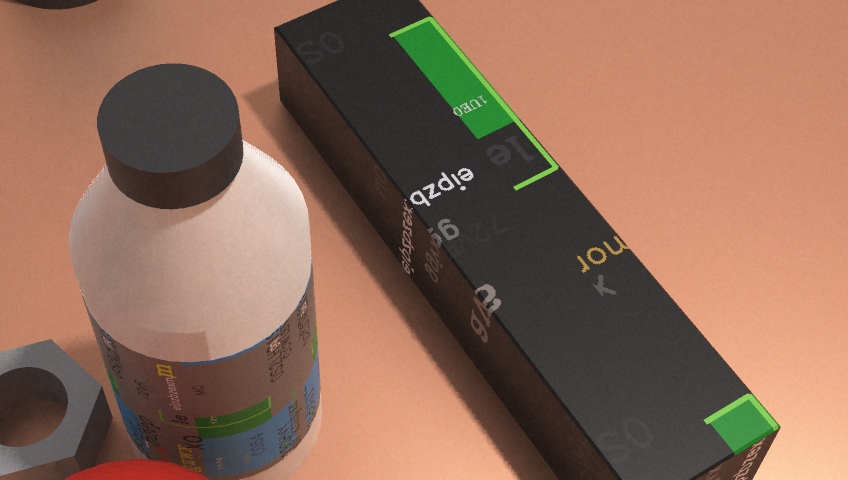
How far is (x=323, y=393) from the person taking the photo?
0.416m

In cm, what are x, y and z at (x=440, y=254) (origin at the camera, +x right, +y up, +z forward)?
(0.5, -0.4, 40.4)

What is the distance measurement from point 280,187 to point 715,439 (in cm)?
13.6

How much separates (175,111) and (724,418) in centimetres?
17.1

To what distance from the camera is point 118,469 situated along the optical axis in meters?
0.340

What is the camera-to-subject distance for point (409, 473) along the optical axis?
0.402m

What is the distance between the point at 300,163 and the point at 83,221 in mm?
149

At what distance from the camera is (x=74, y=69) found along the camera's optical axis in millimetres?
484

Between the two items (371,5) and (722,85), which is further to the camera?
(722,85)

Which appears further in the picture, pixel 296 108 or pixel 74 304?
pixel 296 108

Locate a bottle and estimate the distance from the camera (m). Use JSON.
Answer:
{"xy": [199, 281], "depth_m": 0.310}

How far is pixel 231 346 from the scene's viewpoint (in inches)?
12.78

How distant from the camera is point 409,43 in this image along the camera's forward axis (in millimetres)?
444

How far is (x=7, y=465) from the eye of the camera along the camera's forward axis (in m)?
0.377

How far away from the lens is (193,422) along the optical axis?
352 millimetres

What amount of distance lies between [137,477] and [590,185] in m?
0.193

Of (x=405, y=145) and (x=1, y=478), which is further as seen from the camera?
(x=405, y=145)

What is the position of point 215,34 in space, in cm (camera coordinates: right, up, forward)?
(-7.4, 7.3, 49.5)
